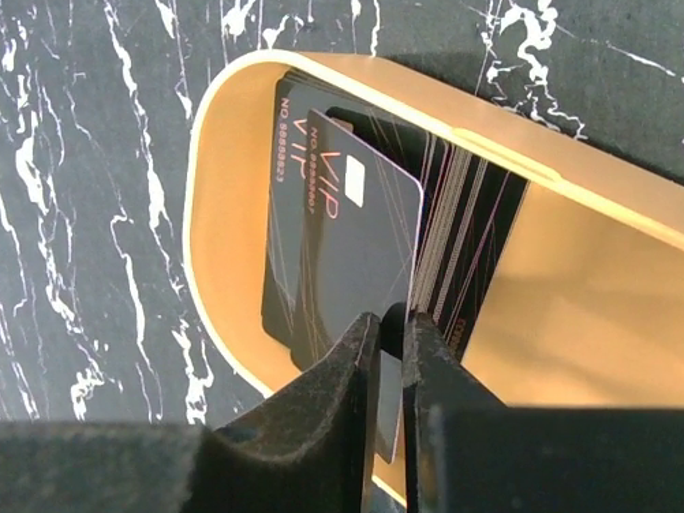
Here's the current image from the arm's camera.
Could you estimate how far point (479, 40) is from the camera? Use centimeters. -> 15.7
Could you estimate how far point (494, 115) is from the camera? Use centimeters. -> 14.1
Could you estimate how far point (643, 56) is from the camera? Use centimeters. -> 13.0
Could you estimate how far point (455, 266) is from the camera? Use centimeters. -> 15.8
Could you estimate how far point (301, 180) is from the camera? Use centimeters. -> 17.1
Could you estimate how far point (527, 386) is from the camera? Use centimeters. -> 17.0
